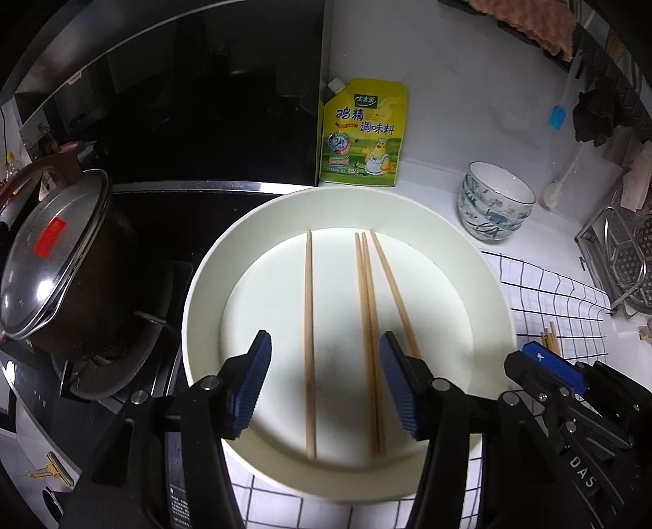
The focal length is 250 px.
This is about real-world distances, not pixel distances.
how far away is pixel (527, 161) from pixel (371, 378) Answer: 46.3 cm
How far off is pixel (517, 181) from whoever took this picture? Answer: 29.8 cm
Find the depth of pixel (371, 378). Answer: 21.0 cm
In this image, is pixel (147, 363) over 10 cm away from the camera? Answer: Yes
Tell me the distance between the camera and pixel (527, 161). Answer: 31.5 cm
